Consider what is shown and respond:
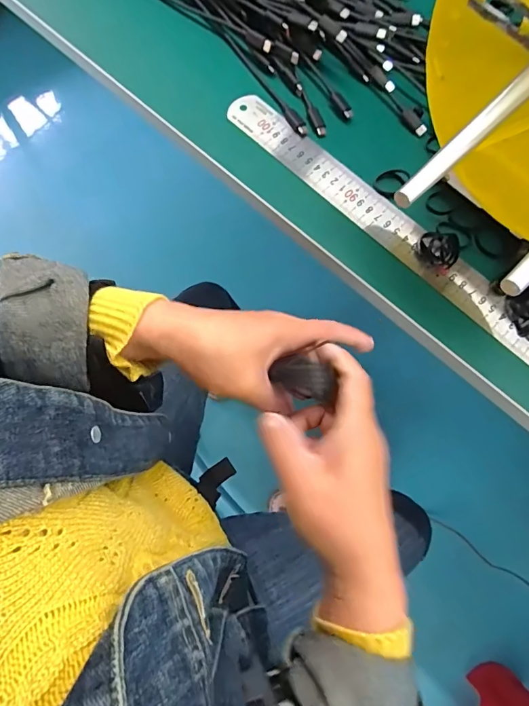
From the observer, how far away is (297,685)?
0.224 m

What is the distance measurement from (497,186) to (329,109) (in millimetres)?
194

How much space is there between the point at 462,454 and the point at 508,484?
10.5 centimetres

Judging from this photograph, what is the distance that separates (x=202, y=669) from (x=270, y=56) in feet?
1.518

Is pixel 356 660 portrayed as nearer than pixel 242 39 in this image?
Yes

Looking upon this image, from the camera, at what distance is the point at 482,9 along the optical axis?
8.39 inches

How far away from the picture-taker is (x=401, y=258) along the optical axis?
35.9cm

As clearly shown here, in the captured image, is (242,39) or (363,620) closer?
(363,620)

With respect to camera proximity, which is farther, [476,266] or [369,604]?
[476,266]

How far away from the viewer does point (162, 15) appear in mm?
466

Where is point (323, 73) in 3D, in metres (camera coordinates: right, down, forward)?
(0.056, -0.265, 0.402)

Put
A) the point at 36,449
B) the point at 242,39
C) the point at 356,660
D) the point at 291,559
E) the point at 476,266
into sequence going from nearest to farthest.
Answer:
the point at 36,449, the point at 356,660, the point at 476,266, the point at 242,39, the point at 291,559

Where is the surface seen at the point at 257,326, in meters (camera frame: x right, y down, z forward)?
(-0.005, -0.018, 0.280)

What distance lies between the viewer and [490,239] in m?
0.358

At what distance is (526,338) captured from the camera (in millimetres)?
339

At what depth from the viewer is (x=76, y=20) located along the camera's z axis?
1.692 ft

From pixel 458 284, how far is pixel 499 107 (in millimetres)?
177

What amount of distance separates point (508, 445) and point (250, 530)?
2.220 ft

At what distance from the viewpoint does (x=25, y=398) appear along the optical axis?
0.167 m

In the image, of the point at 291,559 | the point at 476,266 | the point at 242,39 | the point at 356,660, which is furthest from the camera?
the point at 291,559

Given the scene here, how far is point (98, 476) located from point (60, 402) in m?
0.039

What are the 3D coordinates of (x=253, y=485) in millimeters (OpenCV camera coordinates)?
(-26, 301, 968)

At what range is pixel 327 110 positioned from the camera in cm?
39.3
